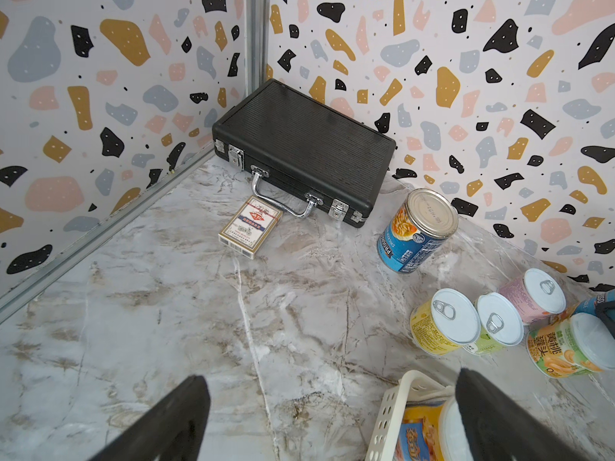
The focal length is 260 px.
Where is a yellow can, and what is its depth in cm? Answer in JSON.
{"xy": [443, 322], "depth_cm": 34.9}
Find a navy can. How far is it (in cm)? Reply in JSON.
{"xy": [423, 224], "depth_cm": 36.5}
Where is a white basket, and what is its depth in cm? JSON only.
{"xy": [418, 388], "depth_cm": 28.5}
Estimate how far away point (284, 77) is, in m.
0.558
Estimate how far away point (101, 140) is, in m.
0.357
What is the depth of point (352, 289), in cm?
40.7
